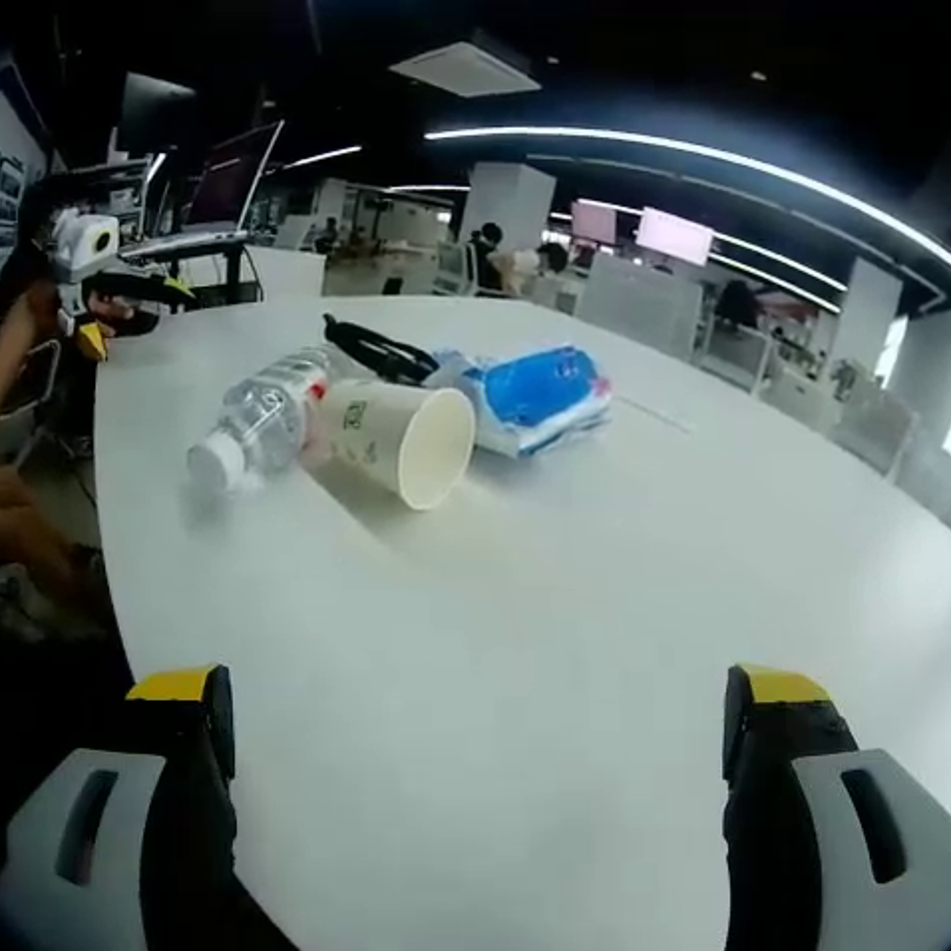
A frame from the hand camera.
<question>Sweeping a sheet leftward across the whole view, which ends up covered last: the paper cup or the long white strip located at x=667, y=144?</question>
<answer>the paper cup</answer>
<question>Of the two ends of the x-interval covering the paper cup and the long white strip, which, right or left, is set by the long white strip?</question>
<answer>right</answer>
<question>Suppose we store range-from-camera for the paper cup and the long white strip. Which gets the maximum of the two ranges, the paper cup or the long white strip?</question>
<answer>the long white strip</answer>
